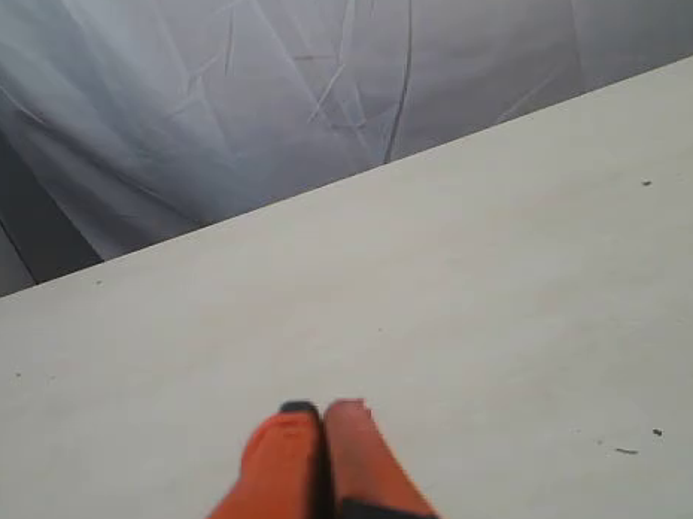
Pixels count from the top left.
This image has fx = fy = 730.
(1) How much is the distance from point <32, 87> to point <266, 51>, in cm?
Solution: ~26.7 cm
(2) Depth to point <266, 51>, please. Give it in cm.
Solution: ~77.1 cm
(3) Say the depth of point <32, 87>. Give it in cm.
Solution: ~80.4 cm
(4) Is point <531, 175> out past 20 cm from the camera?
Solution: Yes
